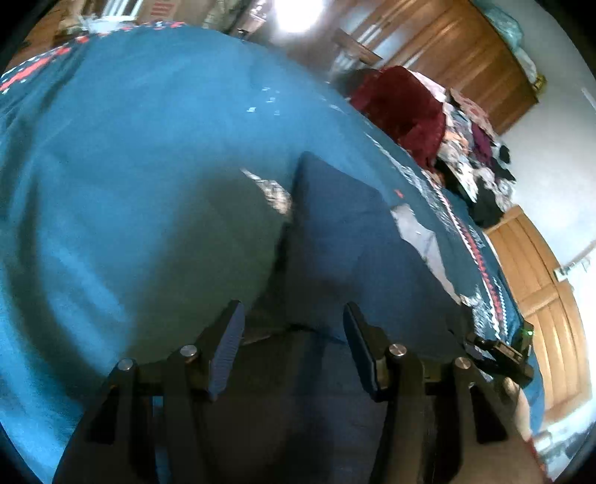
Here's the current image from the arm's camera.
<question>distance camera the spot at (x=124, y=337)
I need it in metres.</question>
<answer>The depth is 0.071 metres.</answer>
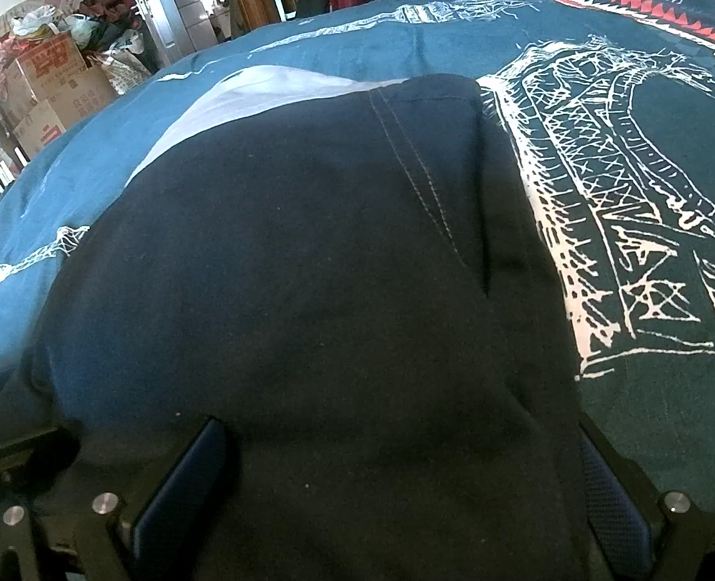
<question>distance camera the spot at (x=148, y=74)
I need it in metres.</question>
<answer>The depth is 1.687 metres.</answer>
